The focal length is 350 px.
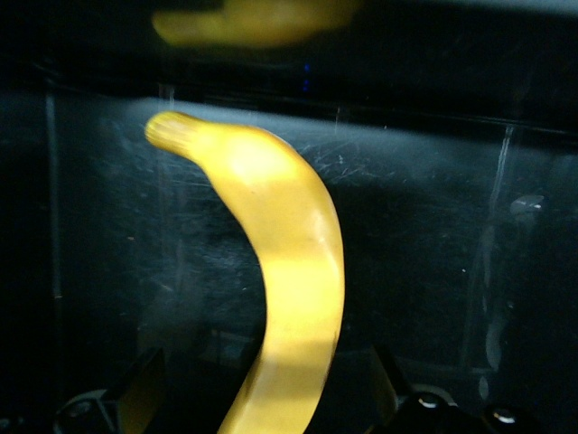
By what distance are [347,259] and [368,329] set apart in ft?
0.129

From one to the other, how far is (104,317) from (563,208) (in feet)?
0.769

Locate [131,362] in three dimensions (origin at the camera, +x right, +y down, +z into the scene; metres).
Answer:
(-0.087, 0.076, 0.187)

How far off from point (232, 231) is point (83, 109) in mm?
88

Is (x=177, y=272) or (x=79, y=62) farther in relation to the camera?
(x=177, y=272)

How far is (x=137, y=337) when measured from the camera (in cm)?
18.4

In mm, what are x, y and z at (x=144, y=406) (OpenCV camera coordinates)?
(-55, 68, 128)

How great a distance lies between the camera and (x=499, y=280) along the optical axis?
17.2 centimetres

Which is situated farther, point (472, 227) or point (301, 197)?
point (472, 227)

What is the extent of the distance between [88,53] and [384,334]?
0.182 m

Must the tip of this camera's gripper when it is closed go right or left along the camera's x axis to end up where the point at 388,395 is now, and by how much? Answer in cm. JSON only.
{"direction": "right", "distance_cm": 4.3}

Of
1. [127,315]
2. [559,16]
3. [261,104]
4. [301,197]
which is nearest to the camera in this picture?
[559,16]

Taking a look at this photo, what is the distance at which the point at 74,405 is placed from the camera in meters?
0.103

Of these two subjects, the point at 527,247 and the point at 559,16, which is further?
the point at 527,247

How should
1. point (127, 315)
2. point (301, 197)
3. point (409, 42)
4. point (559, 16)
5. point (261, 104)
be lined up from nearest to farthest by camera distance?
point (559, 16), point (409, 42), point (301, 197), point (261, 104), point (127, 315)

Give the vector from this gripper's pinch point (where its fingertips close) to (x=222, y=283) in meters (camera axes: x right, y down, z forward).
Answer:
(-0.025, -0.031, 0.012)

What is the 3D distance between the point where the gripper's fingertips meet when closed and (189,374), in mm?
55

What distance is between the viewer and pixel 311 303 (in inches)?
5.48

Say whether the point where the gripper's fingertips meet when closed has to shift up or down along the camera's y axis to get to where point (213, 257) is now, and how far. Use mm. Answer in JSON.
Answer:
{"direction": "up", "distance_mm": 44}

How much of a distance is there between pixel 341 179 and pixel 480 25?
0.089 metres

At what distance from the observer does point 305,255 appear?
0.136m

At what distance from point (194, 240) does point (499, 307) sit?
15.7 centimetres

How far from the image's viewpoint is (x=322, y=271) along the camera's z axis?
0.137 m

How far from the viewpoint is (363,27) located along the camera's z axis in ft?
0.292

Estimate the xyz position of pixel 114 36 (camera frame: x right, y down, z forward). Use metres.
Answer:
(-0.059, -0.061, 0.114)

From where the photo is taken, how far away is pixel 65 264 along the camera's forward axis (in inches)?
6.97

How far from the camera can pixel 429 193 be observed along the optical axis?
0.539ft
